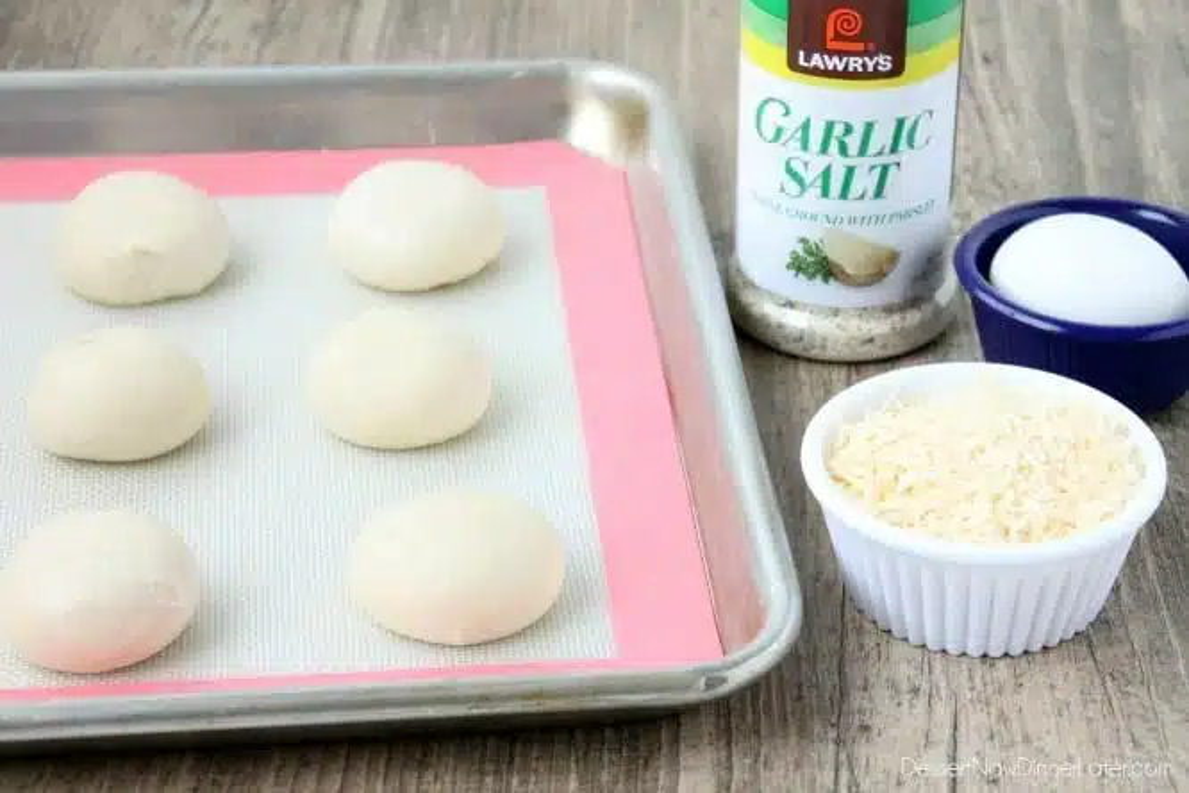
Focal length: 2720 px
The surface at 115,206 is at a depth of 84.6 centimetres.
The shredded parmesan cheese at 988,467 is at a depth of 69.5 centimetres.
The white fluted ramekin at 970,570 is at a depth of 67.0 centimetres.
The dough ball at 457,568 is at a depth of 69.4 centimetres.
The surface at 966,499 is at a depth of 68.5 centimetres.
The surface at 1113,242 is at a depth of 76.7 centimetres.
